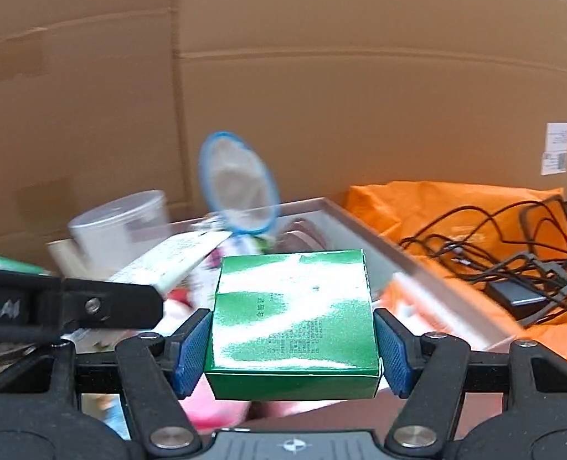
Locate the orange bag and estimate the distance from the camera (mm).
(477, 214), 491 millimetres
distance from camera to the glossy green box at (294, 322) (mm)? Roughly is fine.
about 129 millimetres
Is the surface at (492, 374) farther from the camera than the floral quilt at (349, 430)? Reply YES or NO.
The camera can't see the floral quilt from here.
